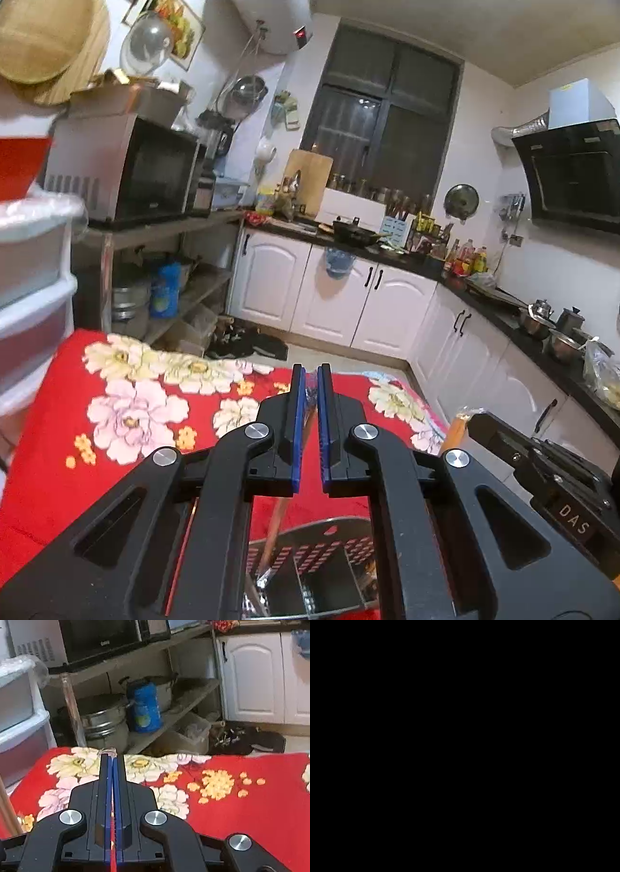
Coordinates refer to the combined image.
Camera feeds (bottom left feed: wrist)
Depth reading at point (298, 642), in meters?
1.3 m
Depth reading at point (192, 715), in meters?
1.6 m
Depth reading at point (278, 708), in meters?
1.6 m
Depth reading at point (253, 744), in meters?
1.7 m
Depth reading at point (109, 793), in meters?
0.1 m
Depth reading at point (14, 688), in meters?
0.7 m
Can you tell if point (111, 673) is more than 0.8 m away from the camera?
yes
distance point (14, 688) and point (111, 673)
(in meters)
0.8 m
